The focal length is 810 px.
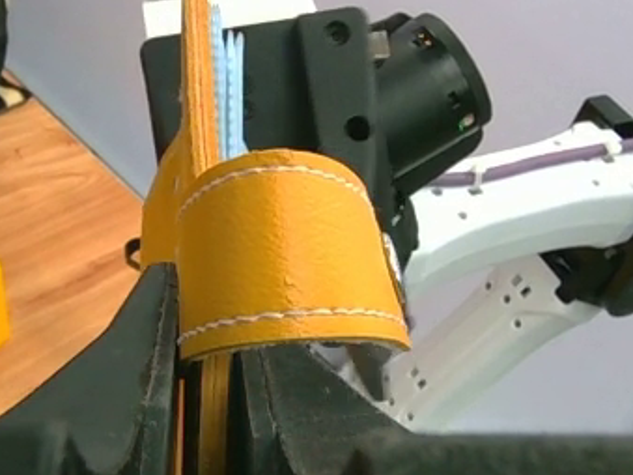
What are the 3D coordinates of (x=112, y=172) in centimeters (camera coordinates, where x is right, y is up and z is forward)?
(-24.8, 7.8, 95.7)

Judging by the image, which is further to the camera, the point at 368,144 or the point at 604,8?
the point at 604,8

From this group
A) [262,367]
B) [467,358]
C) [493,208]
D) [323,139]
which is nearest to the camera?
[262,367]

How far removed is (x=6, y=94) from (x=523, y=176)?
0.68 m

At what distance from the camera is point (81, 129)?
41.73 inches

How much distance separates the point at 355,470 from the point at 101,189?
3.041ft

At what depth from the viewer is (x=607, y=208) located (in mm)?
473

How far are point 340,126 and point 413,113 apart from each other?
0.10m

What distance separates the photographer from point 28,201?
32.54 inches

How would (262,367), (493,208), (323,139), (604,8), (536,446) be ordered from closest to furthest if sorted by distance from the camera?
(536,446), (262,367), (323,139), (493,208), (604,8)

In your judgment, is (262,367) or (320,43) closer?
(262,367)

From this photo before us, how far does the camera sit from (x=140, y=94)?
3.331 ft

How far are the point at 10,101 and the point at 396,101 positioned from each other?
71.6 cm

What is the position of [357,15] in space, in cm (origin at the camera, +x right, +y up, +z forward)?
(1.2, 6.8, 24.6)

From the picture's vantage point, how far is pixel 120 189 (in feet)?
3.11

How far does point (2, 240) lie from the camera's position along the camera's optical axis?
2.490 ft

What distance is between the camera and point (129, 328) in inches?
4.33

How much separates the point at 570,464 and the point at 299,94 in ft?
0.73

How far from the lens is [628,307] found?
0.55 m

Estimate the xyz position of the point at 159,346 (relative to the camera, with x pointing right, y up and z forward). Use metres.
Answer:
(-0.021, -0.014, 0.104)

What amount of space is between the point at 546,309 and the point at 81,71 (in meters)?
0.71

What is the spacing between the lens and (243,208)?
0.12 meters

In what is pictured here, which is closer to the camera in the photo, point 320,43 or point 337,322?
point 337,322
